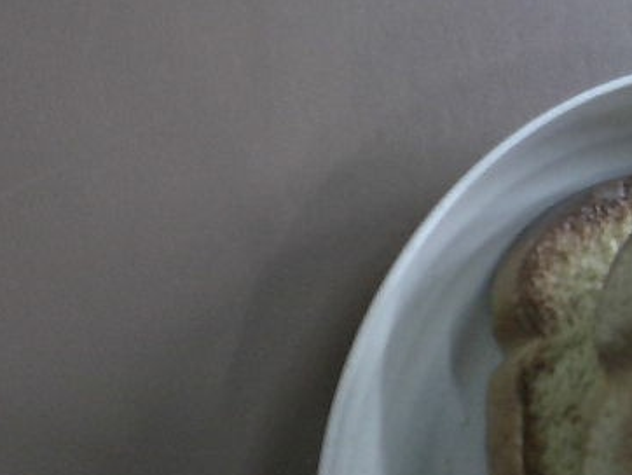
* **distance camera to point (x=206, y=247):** 17 cm
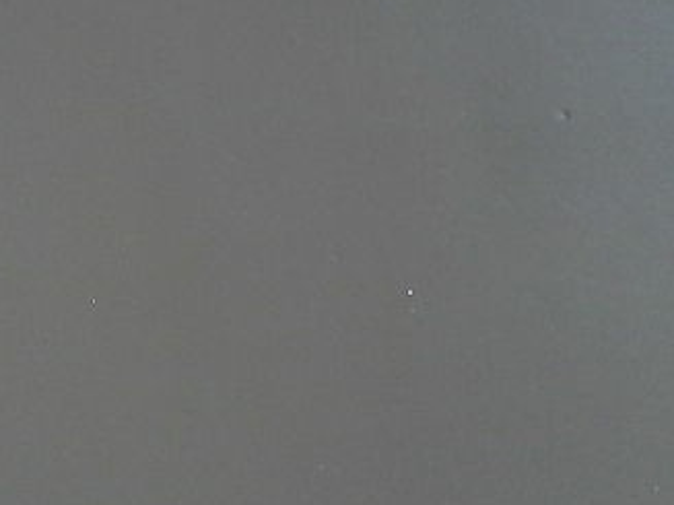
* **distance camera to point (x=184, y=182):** 40 cm
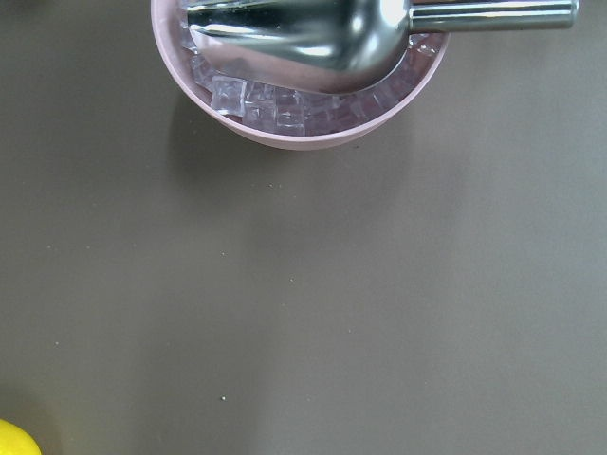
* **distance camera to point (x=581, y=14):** 39 cm
